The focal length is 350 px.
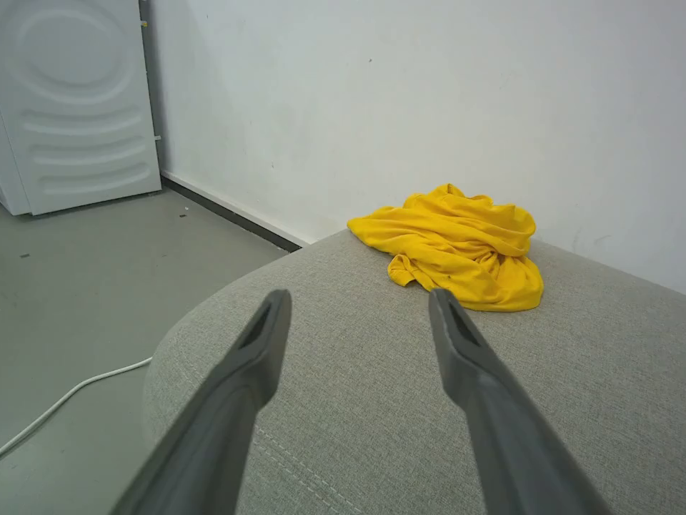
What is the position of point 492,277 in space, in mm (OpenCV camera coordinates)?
(142, 19, 329)

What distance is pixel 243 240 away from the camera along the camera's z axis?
1193 millimetres

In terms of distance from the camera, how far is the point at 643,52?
473 mm

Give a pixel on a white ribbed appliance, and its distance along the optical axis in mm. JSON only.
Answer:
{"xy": [59, 108], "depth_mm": 1061}

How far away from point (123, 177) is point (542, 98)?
1321mm

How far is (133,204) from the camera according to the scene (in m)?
1.340

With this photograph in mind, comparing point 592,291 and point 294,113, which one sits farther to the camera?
point 294,113

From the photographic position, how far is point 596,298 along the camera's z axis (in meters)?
0.360

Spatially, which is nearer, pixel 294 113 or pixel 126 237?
pixel 294 113

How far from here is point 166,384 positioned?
301 millimetres

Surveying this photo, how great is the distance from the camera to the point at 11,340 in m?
0.730

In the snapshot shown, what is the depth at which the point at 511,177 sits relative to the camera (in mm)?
659

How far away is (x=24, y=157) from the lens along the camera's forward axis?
1.055 meters

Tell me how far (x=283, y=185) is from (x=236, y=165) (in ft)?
0.712

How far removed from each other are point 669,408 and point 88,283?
110.8 centimetres

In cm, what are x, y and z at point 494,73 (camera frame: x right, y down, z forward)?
(27.4, -33.5, 61.0)

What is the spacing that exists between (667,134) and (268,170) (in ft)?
3.082

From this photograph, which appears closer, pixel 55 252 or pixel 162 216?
pixel 55 252
